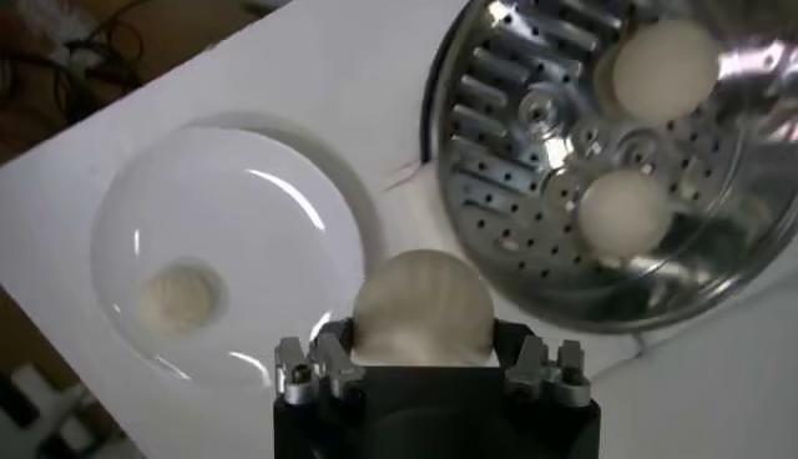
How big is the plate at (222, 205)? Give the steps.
Physical size ≈ 27.4 cm
Opposite edges: (136, 158), (295, 335)
Size in pixels = √((295 − 136)² + (335 − 158)²) = 238 px
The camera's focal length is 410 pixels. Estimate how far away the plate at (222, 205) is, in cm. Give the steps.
Depth = focal length × physical size ÷ size in pixels = 410 × 27.4 ÷ 238 = 47.2 cm
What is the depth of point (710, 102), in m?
0.35
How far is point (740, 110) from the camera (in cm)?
35.1
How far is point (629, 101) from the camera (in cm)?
33.1
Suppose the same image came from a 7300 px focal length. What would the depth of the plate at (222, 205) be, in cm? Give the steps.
Depth = focal length × physical size ÷ size in pixels = 7300 × 27.4 ÷ 238 = 840.4 cm
